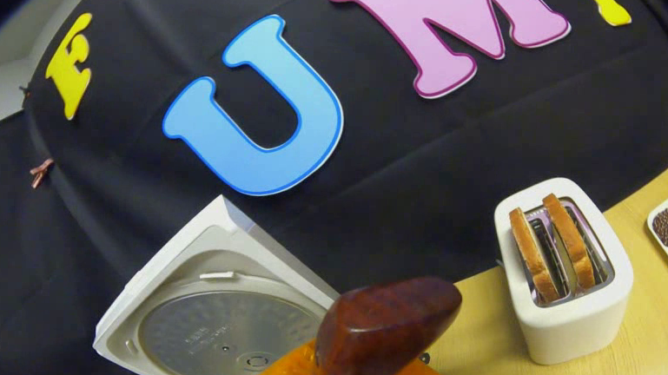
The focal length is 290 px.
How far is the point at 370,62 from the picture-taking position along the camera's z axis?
1.316 ft

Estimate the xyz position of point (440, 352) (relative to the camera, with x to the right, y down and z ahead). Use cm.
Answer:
(16.7, 29.0, 34.2)

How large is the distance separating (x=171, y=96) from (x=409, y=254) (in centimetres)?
58.9

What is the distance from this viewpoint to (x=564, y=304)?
161mm

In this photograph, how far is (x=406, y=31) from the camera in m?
0.368

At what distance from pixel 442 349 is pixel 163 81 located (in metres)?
0.735

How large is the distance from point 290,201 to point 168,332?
355 millimetres

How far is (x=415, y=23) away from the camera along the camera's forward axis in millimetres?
359

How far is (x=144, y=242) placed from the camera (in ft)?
1.784

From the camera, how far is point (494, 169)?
43.8 centimetres

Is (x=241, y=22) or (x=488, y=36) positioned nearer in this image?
(x=488, y=36)

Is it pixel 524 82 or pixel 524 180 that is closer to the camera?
pixel 524 82

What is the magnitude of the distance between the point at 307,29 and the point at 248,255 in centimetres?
40.4

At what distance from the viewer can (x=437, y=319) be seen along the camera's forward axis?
0.195 feet

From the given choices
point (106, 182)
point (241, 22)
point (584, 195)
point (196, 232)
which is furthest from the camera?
point (106, 182)

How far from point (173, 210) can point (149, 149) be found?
157 millimetres

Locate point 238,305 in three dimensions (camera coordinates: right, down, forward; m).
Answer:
(-0.076, 0.102, 0.191)

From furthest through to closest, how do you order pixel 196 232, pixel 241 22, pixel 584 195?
pixel 241 22, pixel 584 195, pixel 196 232

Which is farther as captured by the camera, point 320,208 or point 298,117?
point 320,208

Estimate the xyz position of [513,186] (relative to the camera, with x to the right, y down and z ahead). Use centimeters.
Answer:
(33.1, -1.1, 44.3)

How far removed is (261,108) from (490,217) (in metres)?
0.475

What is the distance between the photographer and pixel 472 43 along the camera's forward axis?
0.358 m

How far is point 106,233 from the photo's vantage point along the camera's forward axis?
1.733 ft
